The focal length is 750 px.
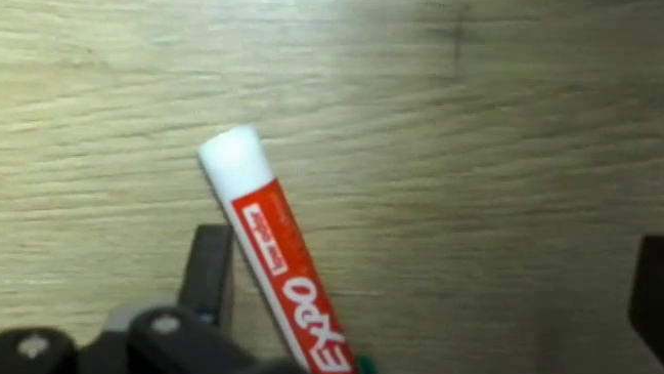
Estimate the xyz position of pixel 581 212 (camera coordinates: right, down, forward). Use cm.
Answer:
(7.6, 0.8, 23.6)

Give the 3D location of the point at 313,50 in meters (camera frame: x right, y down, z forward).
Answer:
(-0.006, -0.040, 0.222)

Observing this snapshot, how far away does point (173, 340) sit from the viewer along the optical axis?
0.110m

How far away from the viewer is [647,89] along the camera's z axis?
0.231 meters

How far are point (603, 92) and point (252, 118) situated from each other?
0.105m

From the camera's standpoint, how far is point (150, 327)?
0.112 m

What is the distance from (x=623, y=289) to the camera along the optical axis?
0.241 metres

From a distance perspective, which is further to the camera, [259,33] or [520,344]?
[520,344]

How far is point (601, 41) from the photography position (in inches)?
8.97

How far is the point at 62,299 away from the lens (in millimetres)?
230

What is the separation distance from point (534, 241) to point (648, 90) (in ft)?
0.182

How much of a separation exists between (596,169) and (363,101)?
0.074 meters

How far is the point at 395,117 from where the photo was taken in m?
0.227

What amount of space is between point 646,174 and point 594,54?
0.131 feet

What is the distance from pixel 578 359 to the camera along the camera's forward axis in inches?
9.62

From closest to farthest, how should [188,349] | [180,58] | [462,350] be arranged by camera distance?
[188,349]
[180,58]
[462,350]

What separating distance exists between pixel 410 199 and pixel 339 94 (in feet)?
0.127

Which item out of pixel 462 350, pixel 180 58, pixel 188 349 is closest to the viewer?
pixel 188 349

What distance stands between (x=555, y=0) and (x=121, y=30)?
0.419ft

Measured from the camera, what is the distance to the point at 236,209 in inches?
8.77

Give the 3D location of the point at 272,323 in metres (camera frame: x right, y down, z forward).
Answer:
(-0.019, 0.043, 0.235)

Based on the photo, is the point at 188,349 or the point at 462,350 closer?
the point at 188,349

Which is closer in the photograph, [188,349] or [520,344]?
[188,349]
